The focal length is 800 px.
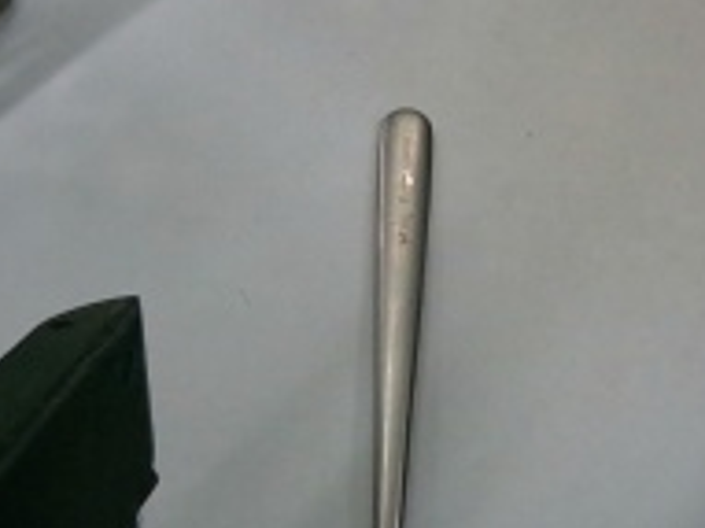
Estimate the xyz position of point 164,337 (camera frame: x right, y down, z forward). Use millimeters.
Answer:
(-42, 17, 181)

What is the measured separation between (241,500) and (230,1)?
129 millimetres

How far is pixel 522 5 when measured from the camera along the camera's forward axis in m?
0.22

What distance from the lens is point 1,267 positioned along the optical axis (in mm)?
186

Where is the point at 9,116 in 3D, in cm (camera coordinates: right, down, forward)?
(-8.4, -3.6, 20.1)

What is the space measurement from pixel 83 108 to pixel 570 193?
0.403 ft

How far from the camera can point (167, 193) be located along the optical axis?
0.637 ft

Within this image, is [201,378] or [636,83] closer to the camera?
[201,378]

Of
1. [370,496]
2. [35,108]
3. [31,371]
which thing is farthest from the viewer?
[35,108]

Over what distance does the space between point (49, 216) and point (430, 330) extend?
9.3cm

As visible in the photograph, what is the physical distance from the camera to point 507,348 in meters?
0.18

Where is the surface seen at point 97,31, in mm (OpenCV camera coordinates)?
(-66, -60, 211)

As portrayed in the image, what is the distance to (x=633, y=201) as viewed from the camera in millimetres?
197

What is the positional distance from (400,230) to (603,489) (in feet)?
0.24

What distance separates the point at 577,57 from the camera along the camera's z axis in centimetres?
21.3

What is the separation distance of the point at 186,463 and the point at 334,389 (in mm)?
35

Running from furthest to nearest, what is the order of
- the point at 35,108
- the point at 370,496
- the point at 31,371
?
the point at 35,108 → the point at 370,496 → the point at 31,371

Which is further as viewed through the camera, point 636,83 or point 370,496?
point 636,83

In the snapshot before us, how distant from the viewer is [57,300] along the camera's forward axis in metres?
0.18

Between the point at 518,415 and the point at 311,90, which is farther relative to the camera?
the point at 311,90

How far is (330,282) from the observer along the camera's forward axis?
0.613 feet

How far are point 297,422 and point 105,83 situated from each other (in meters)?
0.10

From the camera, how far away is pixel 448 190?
0.20 m
